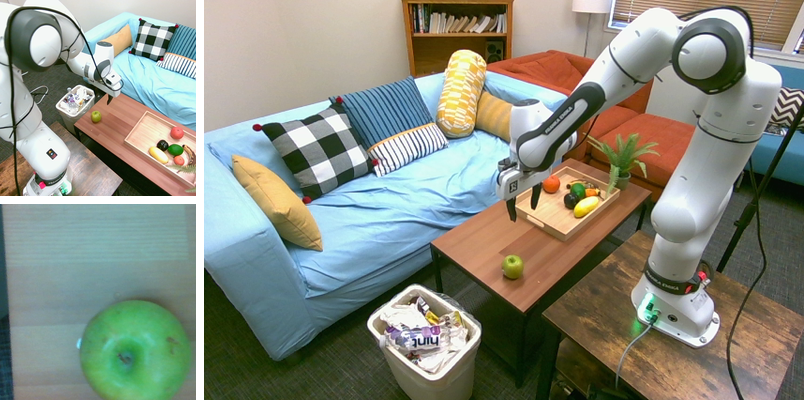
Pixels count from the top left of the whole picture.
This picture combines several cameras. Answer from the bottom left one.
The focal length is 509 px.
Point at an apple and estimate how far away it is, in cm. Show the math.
Location: (135, 354)
Opposite edges: (96, 315), (174, 393)
Size in the image = √((174 − 96)² + (393 − 315)²) = 110 px
Actual size ≈ 6.7 cm
Distance = focal length × actual size ÷ size in the image = 509 × 6.7 ÷ 110 = 31.0 cm
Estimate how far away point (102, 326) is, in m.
0.309
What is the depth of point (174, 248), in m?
0.365
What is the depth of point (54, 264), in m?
0.365
